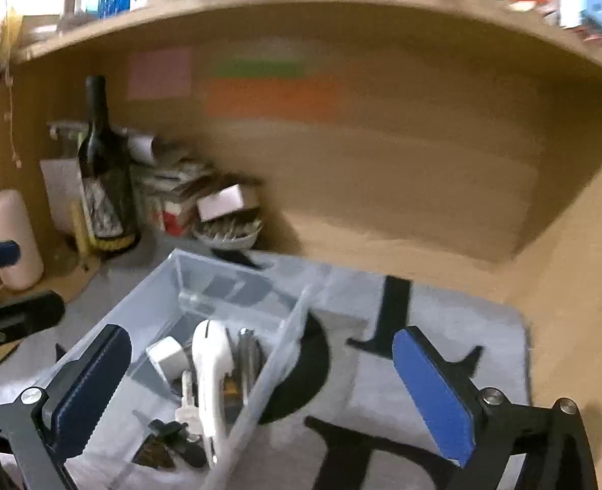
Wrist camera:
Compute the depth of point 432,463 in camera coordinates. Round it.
9 inches or so.
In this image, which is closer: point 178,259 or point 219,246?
Point 178,259, I think.
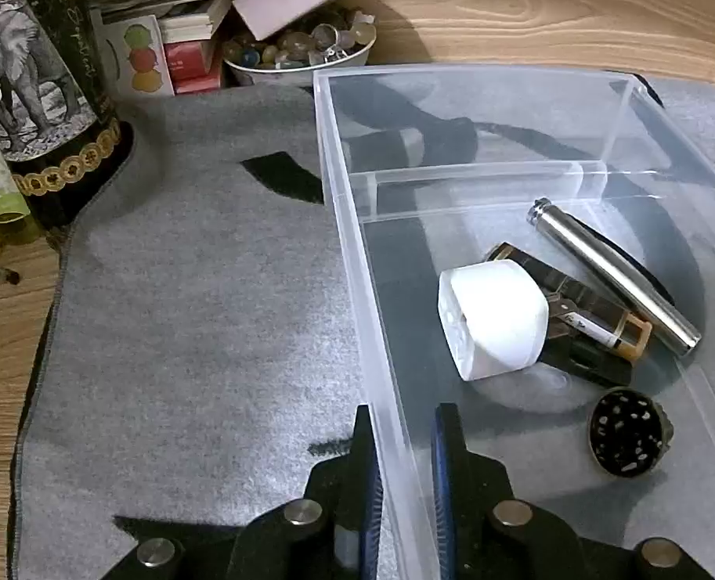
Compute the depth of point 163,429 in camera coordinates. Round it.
7 inches or so.
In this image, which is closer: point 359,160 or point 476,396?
Point 476,396, I think.
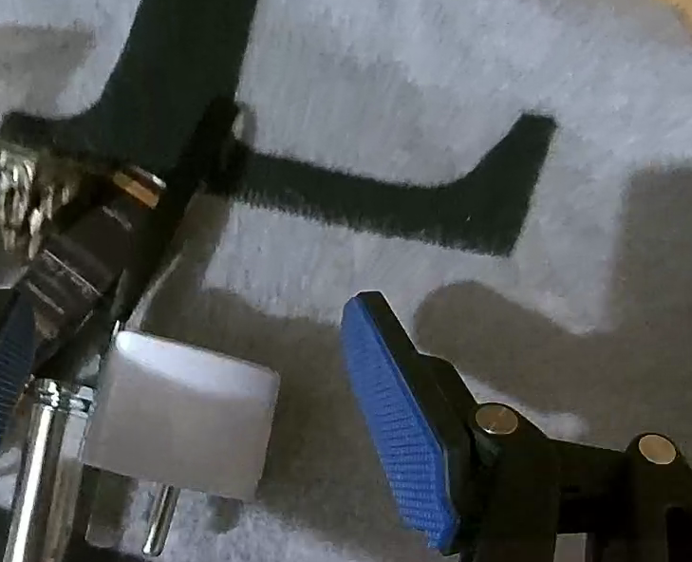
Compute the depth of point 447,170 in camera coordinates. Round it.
7 inches or so.
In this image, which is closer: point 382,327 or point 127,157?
Point 382,327, I think.
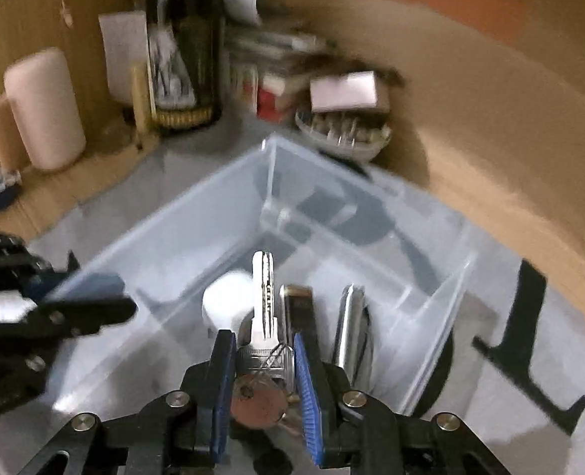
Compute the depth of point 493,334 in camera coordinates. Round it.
9 inches or so.
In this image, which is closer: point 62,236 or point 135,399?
Point 135,399, I think.
